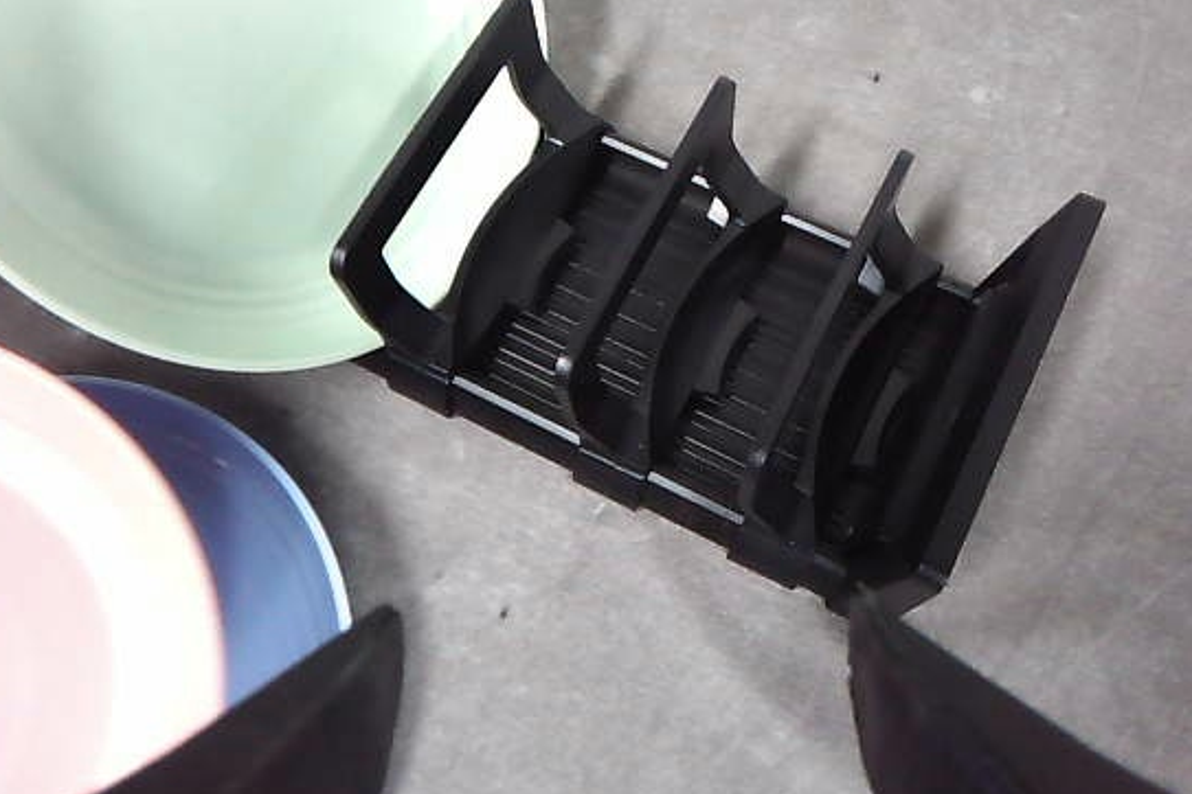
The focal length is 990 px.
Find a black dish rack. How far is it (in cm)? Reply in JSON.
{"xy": [863, 363], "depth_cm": 31.1}
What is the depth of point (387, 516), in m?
0.32
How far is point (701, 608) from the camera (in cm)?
31.0
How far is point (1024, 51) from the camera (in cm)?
37.8
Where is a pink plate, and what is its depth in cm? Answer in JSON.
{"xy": [60, 652], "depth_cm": 28.9}
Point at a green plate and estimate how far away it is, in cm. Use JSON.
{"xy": [172, 73], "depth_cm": 27.9}
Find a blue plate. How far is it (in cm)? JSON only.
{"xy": [264, 538], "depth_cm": 30.8}
